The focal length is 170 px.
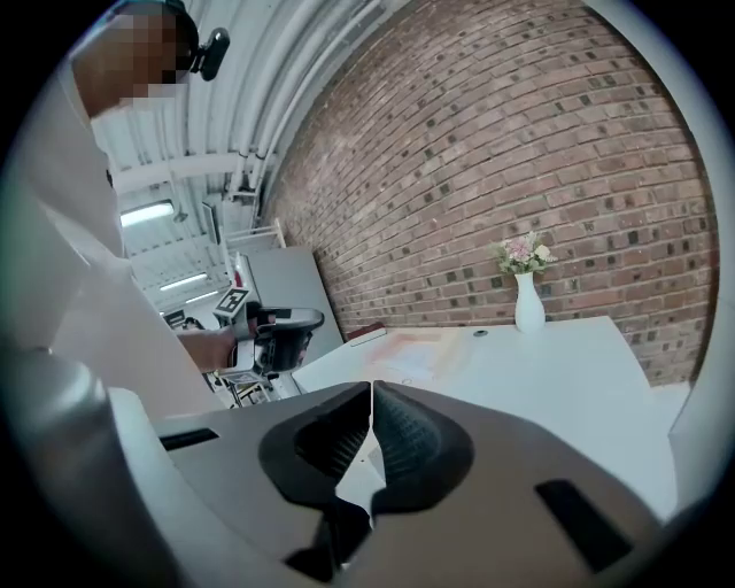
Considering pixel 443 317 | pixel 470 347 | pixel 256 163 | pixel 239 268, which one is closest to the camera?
pixel 470 347

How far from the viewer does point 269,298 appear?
1.19m

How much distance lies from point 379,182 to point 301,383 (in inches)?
44.62

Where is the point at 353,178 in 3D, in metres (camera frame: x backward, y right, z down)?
(-1.002, -0.092, -0.738)

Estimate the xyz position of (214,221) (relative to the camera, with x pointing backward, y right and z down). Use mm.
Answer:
(-2155, -2479, -1163)

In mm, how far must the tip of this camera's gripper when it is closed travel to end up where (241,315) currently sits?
253

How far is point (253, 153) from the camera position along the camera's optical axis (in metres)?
1.33

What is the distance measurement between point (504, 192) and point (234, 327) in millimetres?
890

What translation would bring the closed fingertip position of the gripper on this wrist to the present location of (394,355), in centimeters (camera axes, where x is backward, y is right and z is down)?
(-63.2, 12.7, 22.4)

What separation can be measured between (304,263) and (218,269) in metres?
4.89

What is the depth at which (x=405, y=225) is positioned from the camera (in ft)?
2.80

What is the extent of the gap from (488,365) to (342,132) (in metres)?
1.51

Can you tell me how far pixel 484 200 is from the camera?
1.848 ft

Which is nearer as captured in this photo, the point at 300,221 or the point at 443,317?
the point at 443,317

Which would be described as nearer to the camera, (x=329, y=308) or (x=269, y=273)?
(x=269, y=273)

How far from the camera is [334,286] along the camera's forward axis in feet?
4.94

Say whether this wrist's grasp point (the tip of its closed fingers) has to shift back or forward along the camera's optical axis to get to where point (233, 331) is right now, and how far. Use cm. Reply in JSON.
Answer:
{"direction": "forward", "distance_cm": 13.6}

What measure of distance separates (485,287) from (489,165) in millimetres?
496

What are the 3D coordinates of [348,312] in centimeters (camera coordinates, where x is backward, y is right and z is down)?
(-146.8, -16.1, 17.2)

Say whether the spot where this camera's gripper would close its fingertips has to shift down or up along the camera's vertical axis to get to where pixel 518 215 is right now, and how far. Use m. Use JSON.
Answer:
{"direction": "up", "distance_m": 0.340}

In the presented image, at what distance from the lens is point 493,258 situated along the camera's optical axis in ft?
2.00

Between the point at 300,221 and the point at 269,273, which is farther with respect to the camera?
the point at 300,221

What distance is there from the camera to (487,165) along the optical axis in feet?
1.65

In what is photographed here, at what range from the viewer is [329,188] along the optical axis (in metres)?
1.20

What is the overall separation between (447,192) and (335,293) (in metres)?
1.16

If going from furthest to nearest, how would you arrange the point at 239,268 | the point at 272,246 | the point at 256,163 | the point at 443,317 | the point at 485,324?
the point at 272,246
the point at 256,163
the point at 239,268
the point at 443,317
the point at 485,324

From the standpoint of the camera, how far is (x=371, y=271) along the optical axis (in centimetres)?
113.1
